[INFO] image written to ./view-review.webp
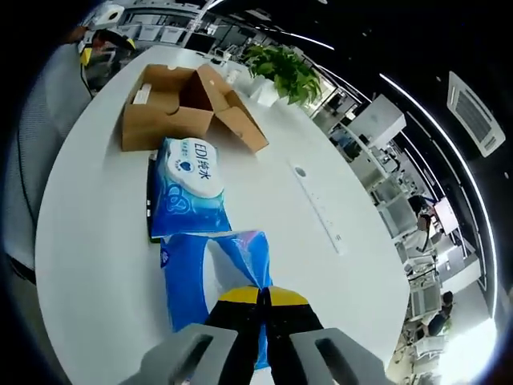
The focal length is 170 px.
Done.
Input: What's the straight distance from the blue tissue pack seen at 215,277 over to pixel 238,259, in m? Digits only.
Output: 0.022
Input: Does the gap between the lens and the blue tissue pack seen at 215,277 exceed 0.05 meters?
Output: yes
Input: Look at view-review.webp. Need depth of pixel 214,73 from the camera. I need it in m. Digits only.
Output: 0.386
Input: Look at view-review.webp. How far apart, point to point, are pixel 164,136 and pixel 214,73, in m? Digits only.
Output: 0.333
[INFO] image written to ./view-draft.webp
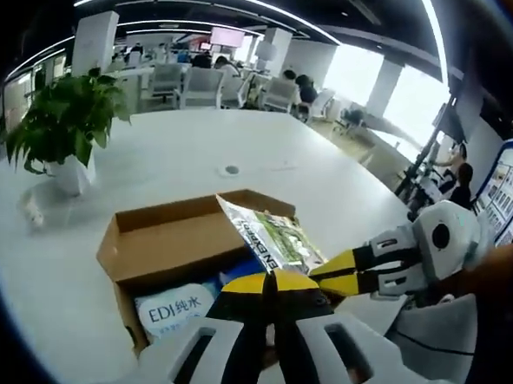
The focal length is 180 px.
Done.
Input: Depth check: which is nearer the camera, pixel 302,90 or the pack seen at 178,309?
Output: pack seen at 178,309
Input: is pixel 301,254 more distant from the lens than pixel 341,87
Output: no
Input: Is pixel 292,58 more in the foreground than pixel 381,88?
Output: no
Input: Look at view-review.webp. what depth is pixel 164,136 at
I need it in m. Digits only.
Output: 0.228
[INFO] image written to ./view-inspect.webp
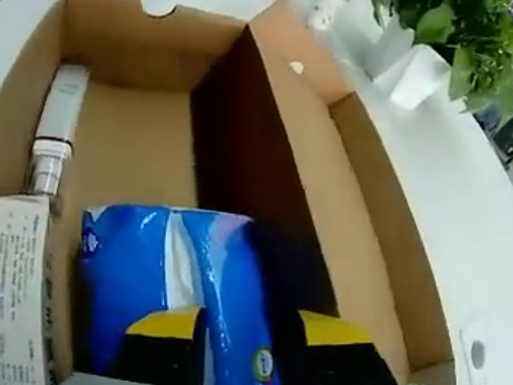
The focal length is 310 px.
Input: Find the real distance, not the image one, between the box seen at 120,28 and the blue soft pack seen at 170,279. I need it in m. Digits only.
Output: 0.190
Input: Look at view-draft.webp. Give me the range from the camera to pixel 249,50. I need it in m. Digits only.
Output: 4.298
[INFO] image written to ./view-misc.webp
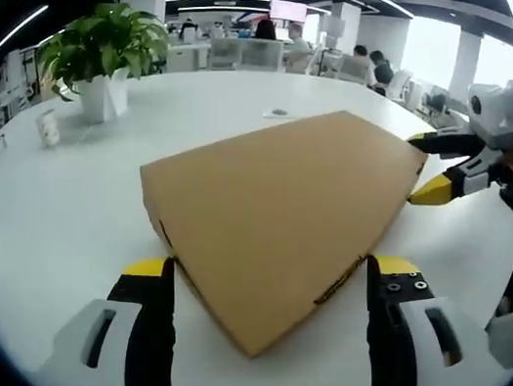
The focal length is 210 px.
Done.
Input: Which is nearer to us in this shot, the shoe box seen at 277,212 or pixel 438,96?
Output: shoe box seen at 277,212
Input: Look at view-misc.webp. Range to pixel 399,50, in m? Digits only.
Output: 3.362
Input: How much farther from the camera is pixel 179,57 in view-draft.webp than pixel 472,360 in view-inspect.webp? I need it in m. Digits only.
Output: 3.821
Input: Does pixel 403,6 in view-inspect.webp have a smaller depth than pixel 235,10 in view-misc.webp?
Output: yes
